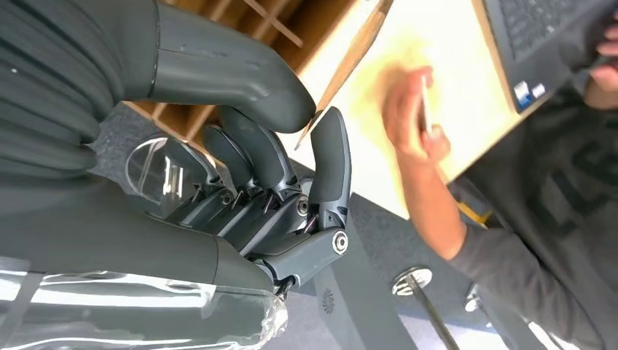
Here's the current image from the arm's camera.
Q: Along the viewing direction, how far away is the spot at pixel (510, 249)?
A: 18.6 in
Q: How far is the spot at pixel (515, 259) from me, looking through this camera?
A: 18.4 in
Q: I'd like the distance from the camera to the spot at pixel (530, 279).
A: 18.2 in
